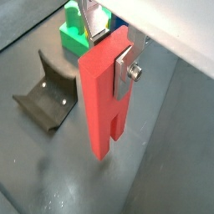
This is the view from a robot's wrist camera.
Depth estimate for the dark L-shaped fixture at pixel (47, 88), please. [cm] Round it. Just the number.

37

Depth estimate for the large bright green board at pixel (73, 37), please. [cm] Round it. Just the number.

41

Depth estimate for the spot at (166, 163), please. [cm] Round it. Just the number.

27

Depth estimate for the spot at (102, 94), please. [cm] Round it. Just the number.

13

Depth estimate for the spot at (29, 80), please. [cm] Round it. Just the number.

39

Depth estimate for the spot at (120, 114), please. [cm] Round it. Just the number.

19

